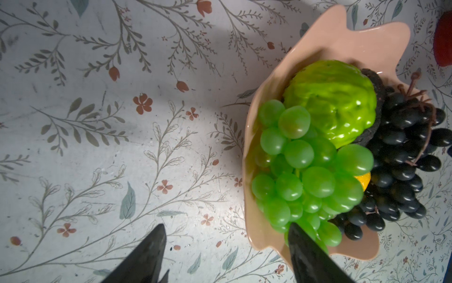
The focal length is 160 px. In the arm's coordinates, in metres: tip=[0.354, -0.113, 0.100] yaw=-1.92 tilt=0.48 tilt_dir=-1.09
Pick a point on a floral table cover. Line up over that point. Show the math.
Floral table cover: pixel (131, 81)
Going straight down, the gripper lands at: (198, 181)
Offset right in the image ≈ -0.059 m
Offset up in the image ≈ 0.095 m
Image right, in the arm's axes = (cos(yaw), sin(yaw)) = (cos(-1.92), sin(-1.92)) = (-0.342, -0.940)
Image up, in the arm's axes = (-sin(yaw), cos(yaw)) = (0.940, -0.342)
Move = offset right × image right + offset up × image up = -0.059 × (-0.342, -0.940) + 0.095 × (0.940, -0.342) = (0.109, 0.023) m
Goal = tip + move = (0.354, -0.113) + (0.109, 0.023) = (0.463, -0.090) m
Length of the move = √(0.109² + 0.023²) = 0.111 m
Lined up already (within 0.02 m)? 0.111 ≥ 0.02, so no
